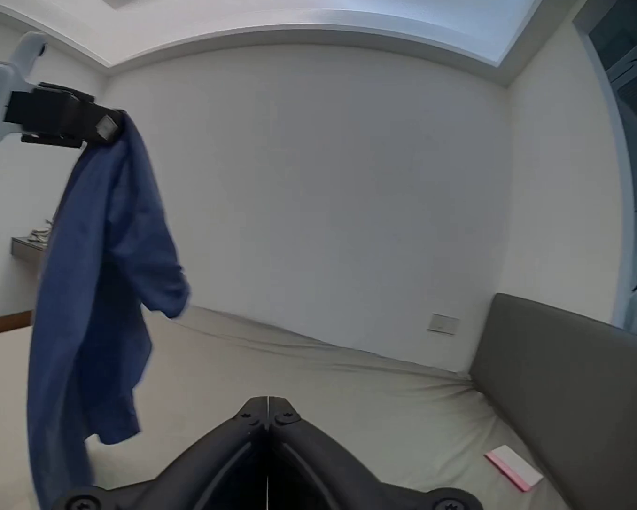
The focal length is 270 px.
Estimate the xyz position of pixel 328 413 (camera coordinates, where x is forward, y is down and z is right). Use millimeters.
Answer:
(751, 498, 49)

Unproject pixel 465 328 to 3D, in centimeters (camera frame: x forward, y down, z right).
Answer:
(136.1, 38.9, 86.0)

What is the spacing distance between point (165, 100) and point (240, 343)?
5.999ft

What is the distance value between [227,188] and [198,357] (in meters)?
1.009

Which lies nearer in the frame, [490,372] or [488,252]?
[490,372]

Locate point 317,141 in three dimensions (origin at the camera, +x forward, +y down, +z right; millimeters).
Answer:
(1464, -655, 12)

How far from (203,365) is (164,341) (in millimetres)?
248

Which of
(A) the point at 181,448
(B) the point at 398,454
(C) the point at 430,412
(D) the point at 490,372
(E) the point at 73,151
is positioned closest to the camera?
(A) the point at 181,448

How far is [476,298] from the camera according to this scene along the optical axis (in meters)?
1.359

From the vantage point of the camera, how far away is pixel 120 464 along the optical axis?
0.310 meters

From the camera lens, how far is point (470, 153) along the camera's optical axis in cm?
137.0

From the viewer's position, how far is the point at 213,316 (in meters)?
1.417

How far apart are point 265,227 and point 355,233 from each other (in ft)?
1.652

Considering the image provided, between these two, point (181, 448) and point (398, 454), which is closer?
point (181, 448)

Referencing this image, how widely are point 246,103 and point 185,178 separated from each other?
0.629 metres

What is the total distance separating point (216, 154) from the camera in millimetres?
1521

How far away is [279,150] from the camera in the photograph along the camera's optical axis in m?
1.484

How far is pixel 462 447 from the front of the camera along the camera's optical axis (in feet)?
2.128

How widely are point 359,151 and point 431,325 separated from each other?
1.033 meters

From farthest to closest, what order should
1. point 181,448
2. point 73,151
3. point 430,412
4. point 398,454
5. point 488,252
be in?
point 73,151
point 488,252
point 430,412
point 398,454
point 181,448

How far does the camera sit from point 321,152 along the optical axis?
4.794 ft

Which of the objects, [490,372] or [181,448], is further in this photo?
[490,372]

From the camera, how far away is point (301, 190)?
57.75 inches
